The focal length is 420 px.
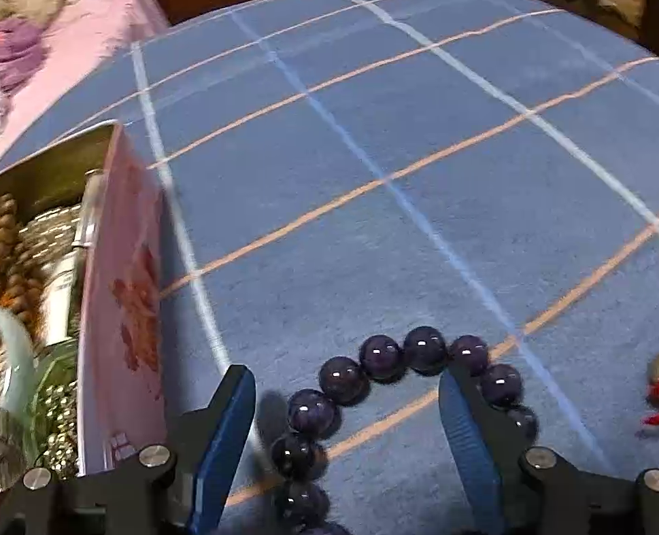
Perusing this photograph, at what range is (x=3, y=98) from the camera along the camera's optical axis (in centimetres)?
72.0

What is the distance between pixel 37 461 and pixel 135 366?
5.4cm

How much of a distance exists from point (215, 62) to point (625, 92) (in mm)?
275

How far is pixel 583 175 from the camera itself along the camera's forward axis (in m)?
0.16

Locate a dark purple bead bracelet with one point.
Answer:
(382, 452)

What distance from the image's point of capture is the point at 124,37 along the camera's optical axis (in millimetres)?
961

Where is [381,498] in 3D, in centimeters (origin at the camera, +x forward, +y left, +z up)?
(11.0, -1.5, -6.8)

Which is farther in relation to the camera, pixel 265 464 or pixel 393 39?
pixel 393 39

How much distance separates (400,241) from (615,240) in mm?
91

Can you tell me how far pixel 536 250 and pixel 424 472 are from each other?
0.09 metres

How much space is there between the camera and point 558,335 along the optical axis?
0.418 feet

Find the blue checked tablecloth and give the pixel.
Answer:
[409, 153]

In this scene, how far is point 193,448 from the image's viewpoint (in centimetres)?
7.8

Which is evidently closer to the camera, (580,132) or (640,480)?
(640,480)

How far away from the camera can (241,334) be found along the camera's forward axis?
5.84 inches

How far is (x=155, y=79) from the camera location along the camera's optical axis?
10.65 inches

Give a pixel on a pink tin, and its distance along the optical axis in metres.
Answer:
(130, 275), 0.144 metres

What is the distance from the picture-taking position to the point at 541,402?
0.381 ft

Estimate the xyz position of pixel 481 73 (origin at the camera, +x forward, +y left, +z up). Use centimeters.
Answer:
(21.9, -9.0, 11.6)
